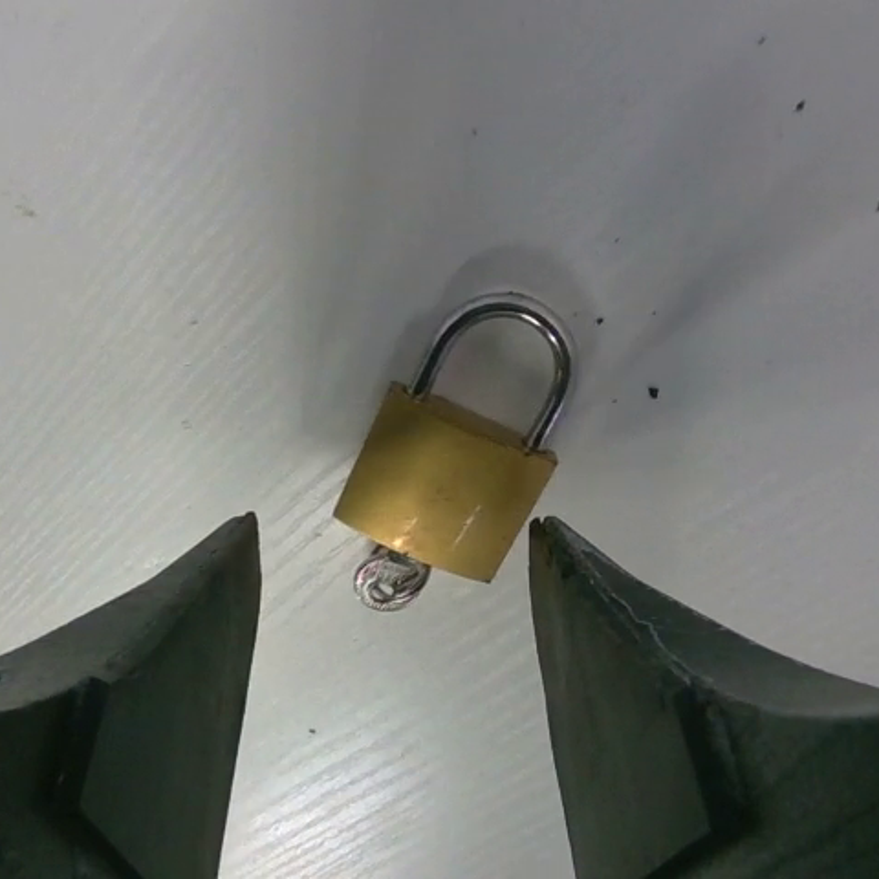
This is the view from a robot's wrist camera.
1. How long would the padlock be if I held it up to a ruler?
56 mm
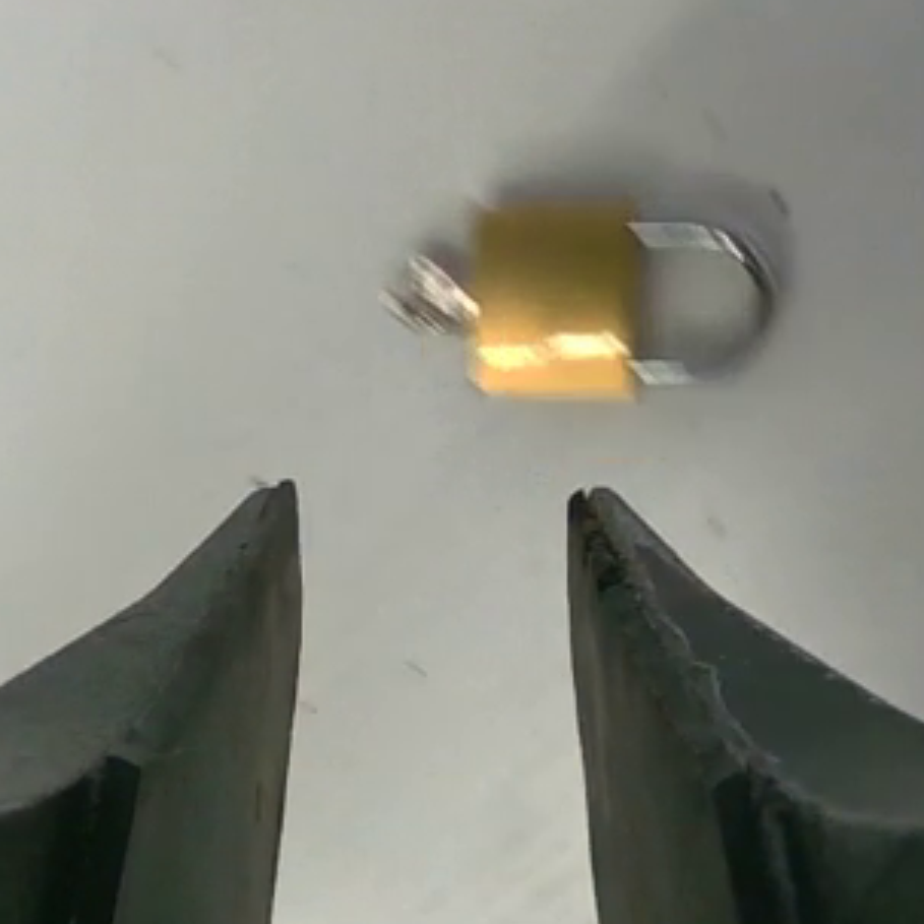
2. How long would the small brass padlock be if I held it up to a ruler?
77 mm
